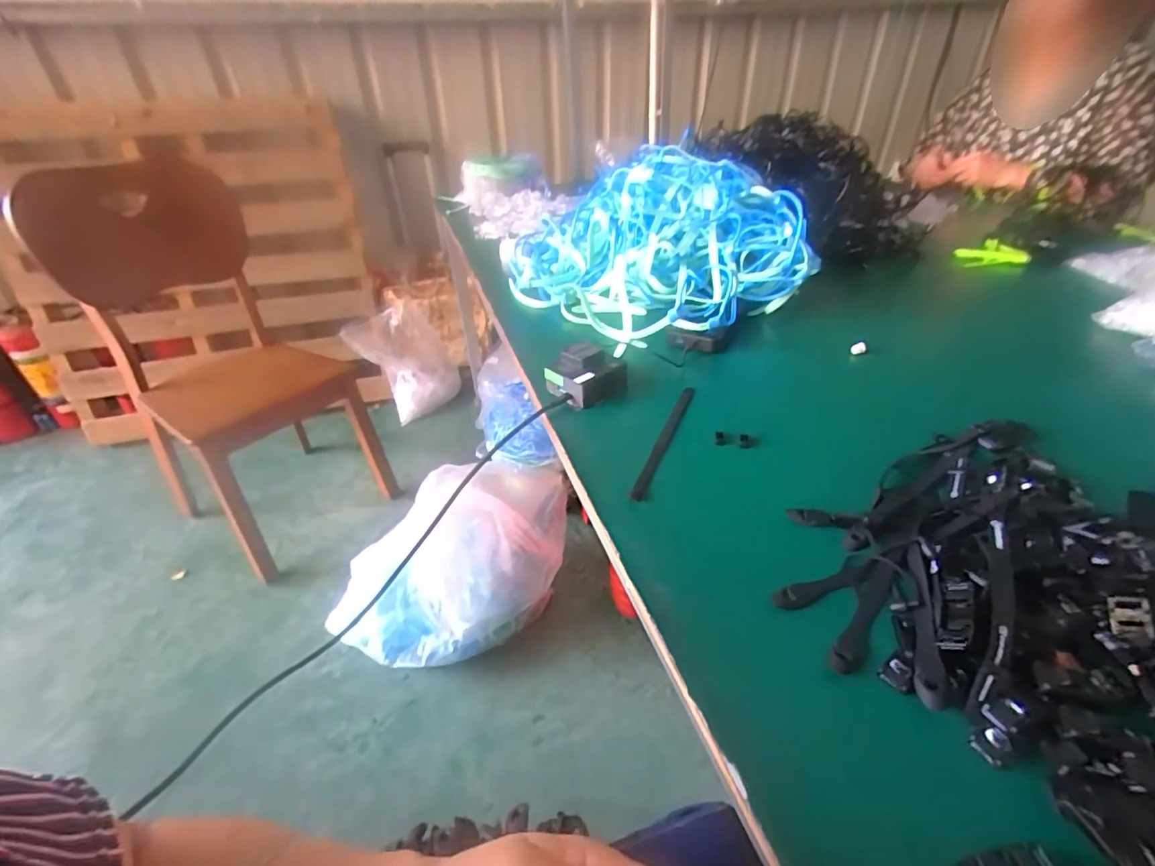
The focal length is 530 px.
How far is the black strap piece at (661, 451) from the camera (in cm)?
55.5
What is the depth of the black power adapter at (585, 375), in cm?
63.0
